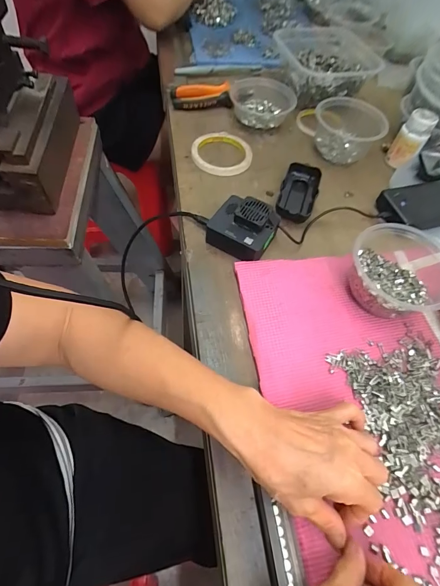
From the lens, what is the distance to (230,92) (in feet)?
1.92

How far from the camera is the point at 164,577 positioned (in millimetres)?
797

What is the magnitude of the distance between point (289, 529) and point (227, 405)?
4.40 inches

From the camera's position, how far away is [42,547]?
0.31 metres

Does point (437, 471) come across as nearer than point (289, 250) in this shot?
Yes

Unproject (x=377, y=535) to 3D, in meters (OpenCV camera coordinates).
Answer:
(0.133, 0.206, 0.281)

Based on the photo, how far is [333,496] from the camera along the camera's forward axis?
241 mm

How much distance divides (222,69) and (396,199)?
43.7cm

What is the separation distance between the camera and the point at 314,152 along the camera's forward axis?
578 millimetres

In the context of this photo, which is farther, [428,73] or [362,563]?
[428,73]

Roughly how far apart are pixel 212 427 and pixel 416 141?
0.53m

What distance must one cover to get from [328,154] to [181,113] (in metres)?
0.27

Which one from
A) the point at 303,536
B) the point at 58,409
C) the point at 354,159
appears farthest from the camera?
the point at 354,159

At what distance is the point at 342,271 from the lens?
428 millimetres

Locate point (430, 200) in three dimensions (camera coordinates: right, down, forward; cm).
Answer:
(31.6, -13.8, 49.7)

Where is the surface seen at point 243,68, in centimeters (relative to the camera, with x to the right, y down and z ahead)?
(4.7, -44.9, 66.4)

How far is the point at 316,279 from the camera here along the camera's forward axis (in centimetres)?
42.0

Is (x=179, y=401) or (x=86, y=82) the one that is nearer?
(x=179, y=401)

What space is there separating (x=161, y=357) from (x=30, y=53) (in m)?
0.90

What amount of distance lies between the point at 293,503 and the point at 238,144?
508 mm

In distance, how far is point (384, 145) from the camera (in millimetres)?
573

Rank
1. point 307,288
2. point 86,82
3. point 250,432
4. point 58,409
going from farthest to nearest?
point 86,82, point 58,409, point 307,288, point 250,432

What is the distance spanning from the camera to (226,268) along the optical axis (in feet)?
1.40
